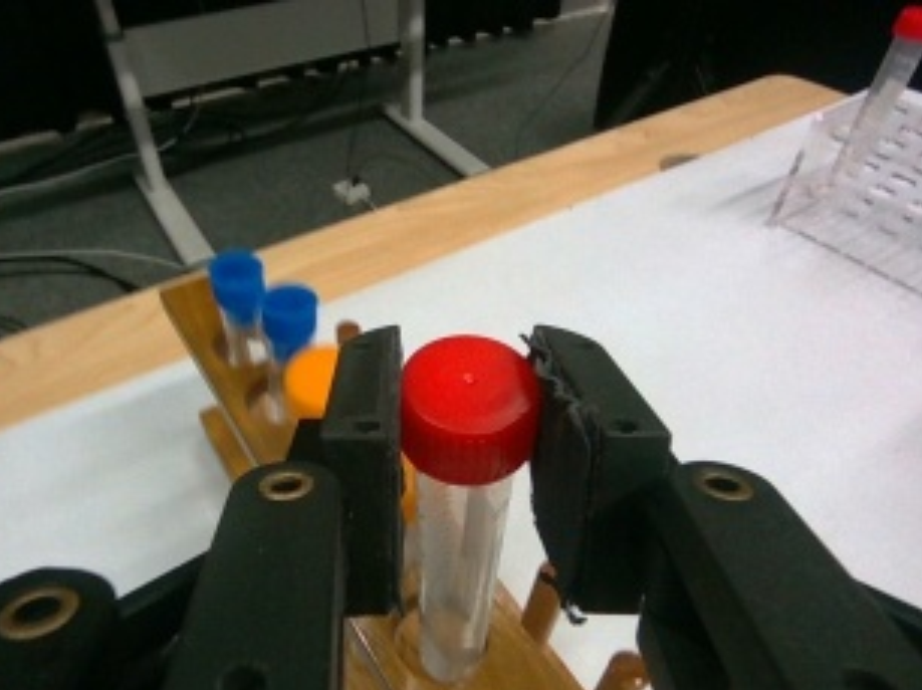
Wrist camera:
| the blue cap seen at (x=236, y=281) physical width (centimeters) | 1.6 |
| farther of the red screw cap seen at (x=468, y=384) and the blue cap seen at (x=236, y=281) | blue cap |
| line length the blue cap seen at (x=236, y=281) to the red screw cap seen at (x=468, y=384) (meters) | 0.123 |
